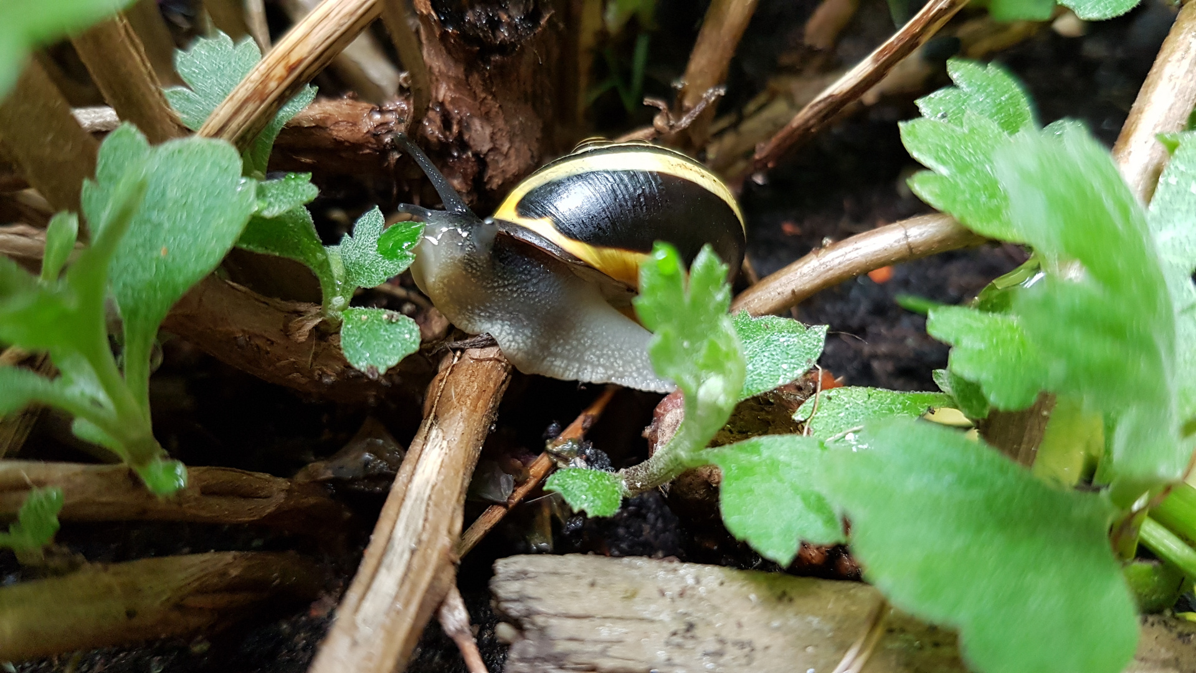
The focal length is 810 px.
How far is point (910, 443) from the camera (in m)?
0.041
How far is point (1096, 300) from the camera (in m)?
0.037
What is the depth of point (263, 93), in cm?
5.4
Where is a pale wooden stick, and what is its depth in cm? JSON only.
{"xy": [853, 260], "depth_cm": 7.1}
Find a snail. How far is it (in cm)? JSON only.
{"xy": [570, 257], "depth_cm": 8.0}
